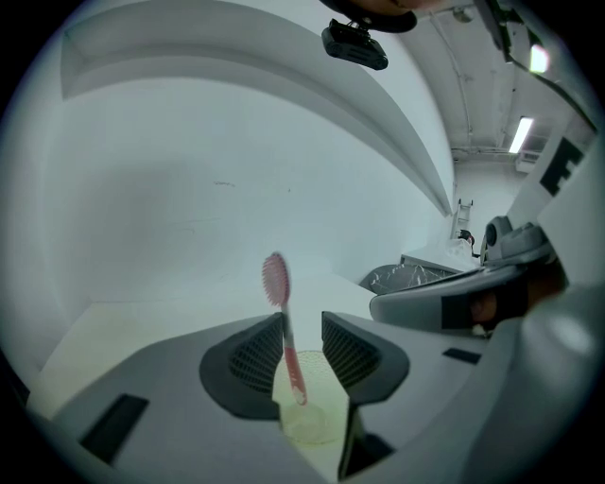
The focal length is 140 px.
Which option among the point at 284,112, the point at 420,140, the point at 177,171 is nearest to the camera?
the point at 177,171

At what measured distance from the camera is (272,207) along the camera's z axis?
0.374 meters

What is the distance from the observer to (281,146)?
1.134ft

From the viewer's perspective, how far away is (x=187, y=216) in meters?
0.271

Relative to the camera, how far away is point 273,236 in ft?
1.285

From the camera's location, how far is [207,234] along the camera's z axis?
0.302 meters

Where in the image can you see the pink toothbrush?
(286, 345)

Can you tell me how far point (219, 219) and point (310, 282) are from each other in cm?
33.9

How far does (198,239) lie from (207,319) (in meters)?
0.182

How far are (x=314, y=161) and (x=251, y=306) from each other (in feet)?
1.470

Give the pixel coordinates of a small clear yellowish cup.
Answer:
(311, 420)

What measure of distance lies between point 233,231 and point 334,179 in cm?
36.1

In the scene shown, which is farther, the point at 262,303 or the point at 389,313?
the point at 262,303

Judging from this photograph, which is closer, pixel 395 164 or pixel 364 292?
pixel 364 292

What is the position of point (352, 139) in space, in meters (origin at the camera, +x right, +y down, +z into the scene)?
(0.191, -0.402, 0.466)

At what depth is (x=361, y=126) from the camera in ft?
1.564

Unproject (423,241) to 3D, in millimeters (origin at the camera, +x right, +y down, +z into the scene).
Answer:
(1233, -16, 1200)

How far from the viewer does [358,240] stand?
59.1 centimetres

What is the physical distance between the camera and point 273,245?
39.7 cm
